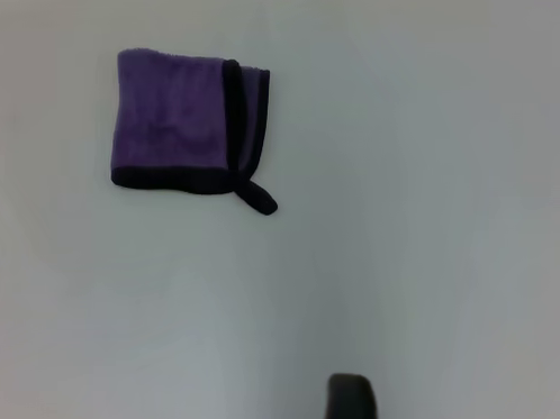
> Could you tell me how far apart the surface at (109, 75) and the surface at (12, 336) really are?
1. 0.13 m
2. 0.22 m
2
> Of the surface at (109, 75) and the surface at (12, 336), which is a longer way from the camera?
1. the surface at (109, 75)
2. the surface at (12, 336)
1
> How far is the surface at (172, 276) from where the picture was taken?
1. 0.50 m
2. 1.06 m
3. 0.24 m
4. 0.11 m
1
